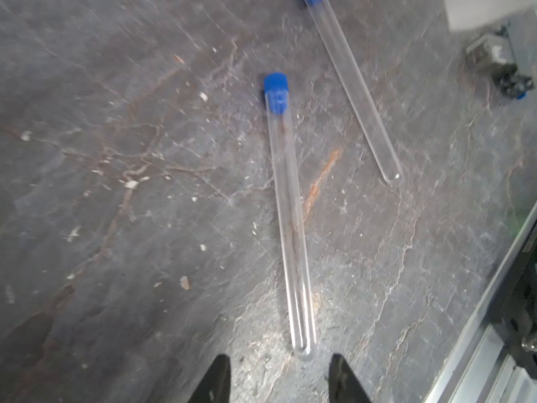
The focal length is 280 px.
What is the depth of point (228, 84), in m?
0.173
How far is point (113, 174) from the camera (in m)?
0.140
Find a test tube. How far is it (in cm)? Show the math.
Position in the image: (277, 91)
Edge pixels: (275, 73), (305, 359)
Size in the image = √((305 − 275)² + (359 − 73)²) = 288 px
Actual size ≈ 16.1 cm
Distance from the camera = focal length × actual size ÷ size in the image = 280 × 16.1 ÷ 288 = 15.7 cm
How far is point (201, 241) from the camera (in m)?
0.151
